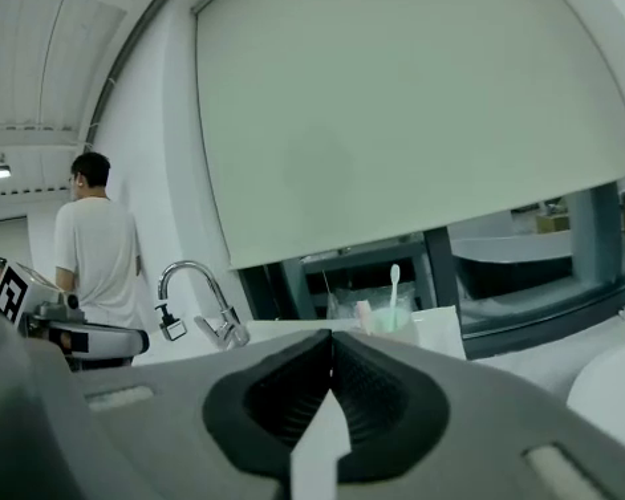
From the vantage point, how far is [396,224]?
0.505 meters

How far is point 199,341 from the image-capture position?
0.615 m

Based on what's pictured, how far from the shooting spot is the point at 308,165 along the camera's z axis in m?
0.581

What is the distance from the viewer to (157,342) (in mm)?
660

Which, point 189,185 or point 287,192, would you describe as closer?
point 287,192

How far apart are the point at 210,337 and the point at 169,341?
16.15 inches

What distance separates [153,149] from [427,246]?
111.4 centimetres

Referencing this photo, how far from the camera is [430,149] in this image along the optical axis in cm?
42.4

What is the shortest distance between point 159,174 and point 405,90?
91.4 cm

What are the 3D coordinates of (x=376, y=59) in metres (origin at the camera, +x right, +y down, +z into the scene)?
(0.178, -0.553, 0.418)

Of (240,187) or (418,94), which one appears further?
(240,187)

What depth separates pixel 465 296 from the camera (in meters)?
0.953

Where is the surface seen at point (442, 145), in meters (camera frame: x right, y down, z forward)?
(0.329, -0.263, 0.409)

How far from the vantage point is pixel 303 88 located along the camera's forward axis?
0.533 metres

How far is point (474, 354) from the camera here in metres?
0.565

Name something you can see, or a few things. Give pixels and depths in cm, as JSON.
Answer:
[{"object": "cup", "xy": [384, 320], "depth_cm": 30.8}]

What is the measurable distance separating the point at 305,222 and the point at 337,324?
327mm

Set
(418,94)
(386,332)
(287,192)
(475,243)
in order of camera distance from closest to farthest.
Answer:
(386,332)
(418,94)
(287,192)
(475,243)
